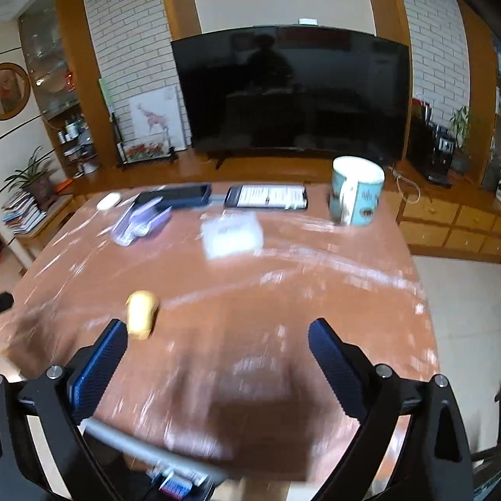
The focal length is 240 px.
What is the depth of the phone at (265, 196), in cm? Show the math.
True size: about 14.5 cm
Edge pixels: (226, 196), (307, 197)
Size in the image = sqrt((307 - 226)^2 + (197 - 196)^2) = 81 px
Depth = focal length * true size / size in the image = 240 * 14.5 / 81 = 43.0 cm
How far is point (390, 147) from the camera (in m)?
0.940
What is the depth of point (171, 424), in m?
0.183
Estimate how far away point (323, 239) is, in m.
0.319
